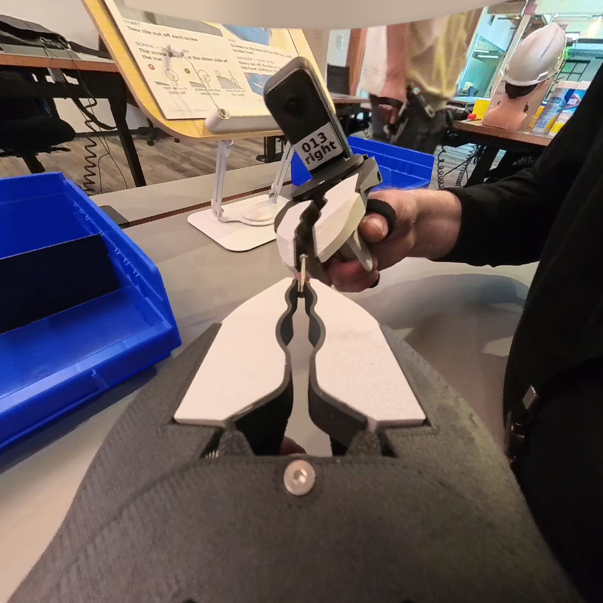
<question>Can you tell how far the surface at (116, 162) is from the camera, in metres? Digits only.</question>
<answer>2.812</answer>
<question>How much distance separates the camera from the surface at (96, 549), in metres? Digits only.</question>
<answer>0.040</answer>
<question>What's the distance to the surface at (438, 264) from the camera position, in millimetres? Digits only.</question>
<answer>435</answer>
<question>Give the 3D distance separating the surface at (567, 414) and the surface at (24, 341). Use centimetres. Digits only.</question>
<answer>46.8</answer>
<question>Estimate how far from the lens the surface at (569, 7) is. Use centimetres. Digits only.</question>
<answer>392.8</answer>
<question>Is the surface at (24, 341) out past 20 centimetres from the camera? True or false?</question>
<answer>True.</answer>
